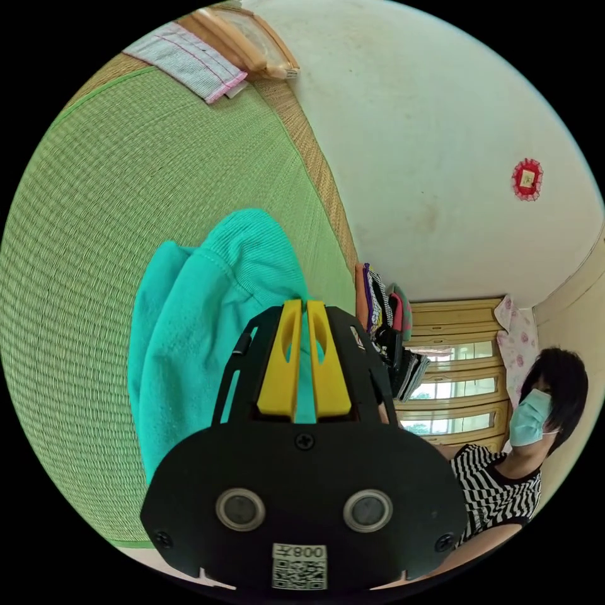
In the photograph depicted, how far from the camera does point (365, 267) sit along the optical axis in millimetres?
1397

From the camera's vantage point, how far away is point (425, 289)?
1.989 metres

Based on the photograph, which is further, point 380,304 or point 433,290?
point 433,290

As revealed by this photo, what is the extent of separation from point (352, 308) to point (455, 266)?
4.412 ft

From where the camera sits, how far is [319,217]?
652mm

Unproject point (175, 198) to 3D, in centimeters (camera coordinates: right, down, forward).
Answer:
(-16.7, -14.0, 16.7)

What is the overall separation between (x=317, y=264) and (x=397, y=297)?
1.639 metres

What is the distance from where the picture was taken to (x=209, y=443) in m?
0.044

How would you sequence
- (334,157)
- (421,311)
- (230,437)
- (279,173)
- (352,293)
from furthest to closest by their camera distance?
(421,311) → (352,293) → (334,157) → (279,173) → (230,437)

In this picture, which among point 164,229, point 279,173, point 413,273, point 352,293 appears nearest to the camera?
point 164,229

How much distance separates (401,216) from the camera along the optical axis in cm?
107.9

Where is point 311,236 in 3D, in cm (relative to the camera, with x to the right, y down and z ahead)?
(2.6, -24.2, 58.2)

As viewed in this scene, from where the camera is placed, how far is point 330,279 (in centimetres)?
76.6

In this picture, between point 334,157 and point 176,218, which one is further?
point 334,157

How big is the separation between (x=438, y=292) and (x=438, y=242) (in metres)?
1.088

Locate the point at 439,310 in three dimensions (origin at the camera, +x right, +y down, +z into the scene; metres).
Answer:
(1.933, 0.048, 2.093)

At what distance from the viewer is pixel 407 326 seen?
1.752 meters

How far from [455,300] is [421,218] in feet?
5.800

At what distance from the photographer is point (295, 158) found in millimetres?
470

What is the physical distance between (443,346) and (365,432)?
2688 millimetres

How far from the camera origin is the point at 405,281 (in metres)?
1.898

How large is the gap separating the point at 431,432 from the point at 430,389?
0.623 meters

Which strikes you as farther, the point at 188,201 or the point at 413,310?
the point at 413,310
